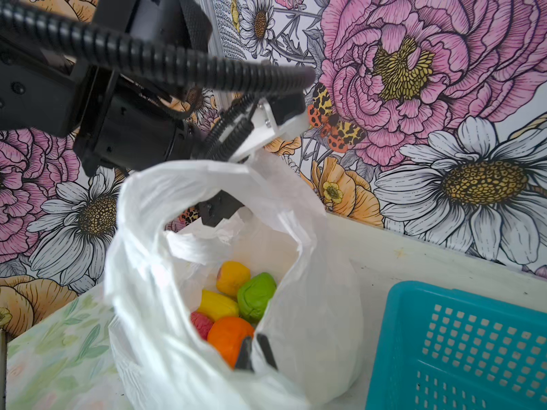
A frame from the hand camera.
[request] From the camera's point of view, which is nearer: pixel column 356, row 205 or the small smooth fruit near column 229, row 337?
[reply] small smooth fruit near column 229, row 337
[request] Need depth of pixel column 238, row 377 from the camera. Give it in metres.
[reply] 0.067
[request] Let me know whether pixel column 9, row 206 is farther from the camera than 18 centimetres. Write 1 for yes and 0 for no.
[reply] 1
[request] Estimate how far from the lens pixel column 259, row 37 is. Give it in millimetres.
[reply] 585
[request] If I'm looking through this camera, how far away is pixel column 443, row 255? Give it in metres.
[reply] 0.471
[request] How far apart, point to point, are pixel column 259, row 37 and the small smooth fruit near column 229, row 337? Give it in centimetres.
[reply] 62.2
